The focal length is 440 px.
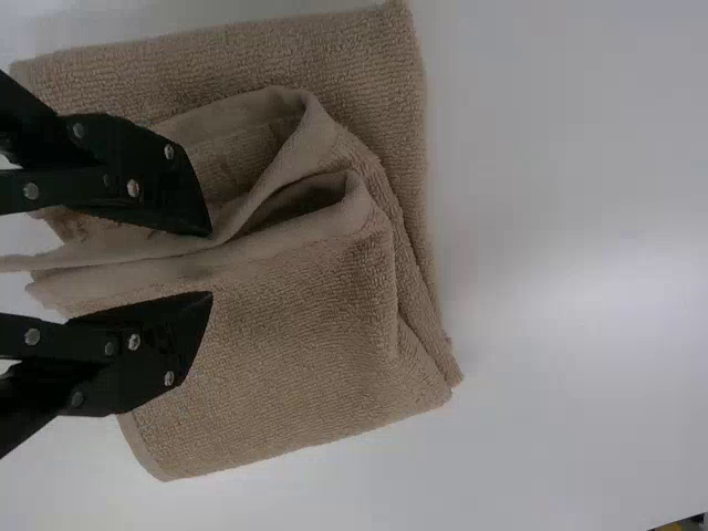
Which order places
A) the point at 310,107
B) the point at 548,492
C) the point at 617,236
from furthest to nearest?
the point at 548,492 → the point at 617,236 → the point at 310,107

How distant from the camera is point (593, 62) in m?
0.237

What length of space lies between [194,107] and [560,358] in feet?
0.927

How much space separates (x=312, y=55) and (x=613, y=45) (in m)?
0.163

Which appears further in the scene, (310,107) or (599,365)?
(599,365)

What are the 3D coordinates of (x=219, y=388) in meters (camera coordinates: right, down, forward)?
(-0.076, 0.069, 0.237)

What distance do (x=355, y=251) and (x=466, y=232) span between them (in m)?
0.073

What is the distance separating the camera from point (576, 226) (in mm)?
272

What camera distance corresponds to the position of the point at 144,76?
215 mm

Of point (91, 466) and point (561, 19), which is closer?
point (561, 19)

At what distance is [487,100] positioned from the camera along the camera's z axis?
9.42 inches

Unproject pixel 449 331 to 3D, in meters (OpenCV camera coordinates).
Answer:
(0.060, 0.046, 0.290)

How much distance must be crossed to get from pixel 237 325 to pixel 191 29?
0.159m

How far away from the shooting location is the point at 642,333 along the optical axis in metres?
0.308

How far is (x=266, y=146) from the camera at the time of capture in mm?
228

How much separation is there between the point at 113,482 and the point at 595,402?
34.9 centimetres

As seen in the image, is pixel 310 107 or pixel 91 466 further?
pixel 91 466

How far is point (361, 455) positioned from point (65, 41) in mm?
311

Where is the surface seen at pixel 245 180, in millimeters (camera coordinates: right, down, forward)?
(-61, -44, 233)

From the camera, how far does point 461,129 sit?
0.245 meters

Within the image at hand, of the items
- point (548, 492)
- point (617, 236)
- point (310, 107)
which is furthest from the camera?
point (548, 492)

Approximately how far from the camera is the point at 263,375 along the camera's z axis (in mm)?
239

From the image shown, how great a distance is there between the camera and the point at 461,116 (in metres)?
0.242
